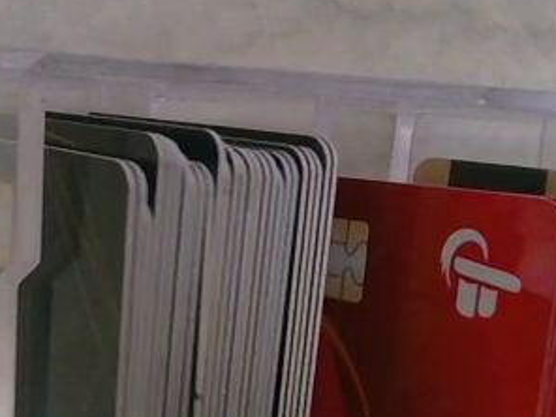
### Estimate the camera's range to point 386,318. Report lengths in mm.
It's 104mm away.

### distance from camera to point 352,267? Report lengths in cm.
The depth is 10.6cm.

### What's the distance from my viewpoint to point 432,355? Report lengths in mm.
Its depth is about 101mm.

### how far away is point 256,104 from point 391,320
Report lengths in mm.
Somewhere around 52mm.

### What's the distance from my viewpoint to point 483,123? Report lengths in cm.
Depth: 15.8cm.

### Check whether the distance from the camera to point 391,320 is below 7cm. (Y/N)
N

